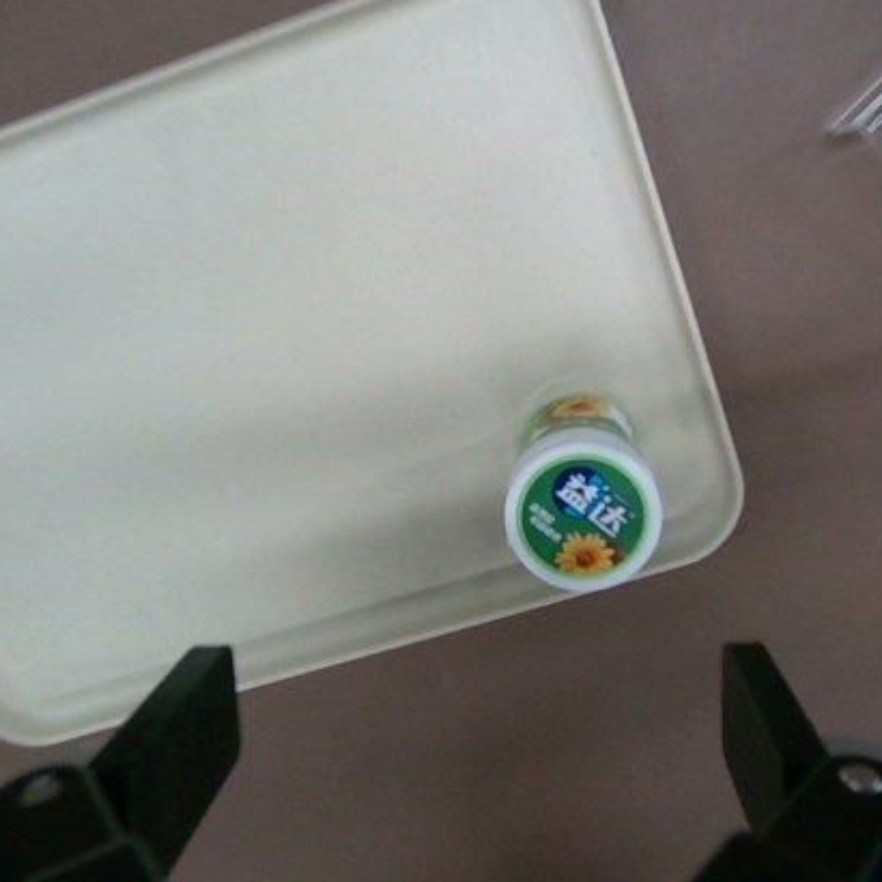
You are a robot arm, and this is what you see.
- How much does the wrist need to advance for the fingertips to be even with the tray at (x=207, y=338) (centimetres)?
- 21.4 centimeters ahead.
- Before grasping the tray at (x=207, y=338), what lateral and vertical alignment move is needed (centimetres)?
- The offset is 13.7 centimeters left and 3.9 centimeters up.
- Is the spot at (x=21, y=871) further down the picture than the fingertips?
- Yes.
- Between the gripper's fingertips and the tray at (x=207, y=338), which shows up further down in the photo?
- In the photo, the gripper's fingertips appear further down.
